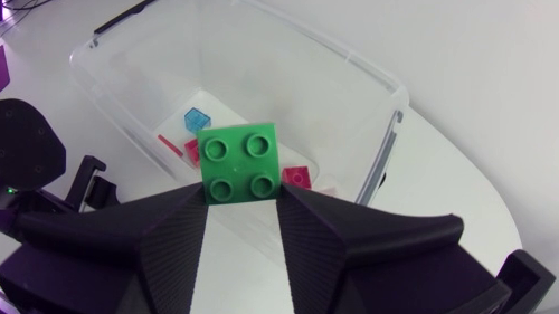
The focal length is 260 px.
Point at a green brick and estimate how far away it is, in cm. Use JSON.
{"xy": [240, 161], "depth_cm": 10.2}
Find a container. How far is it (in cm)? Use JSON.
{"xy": [347, 50], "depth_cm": 22.3}
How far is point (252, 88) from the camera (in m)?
0.334
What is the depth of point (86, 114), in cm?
37.0
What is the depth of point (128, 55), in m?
0.259
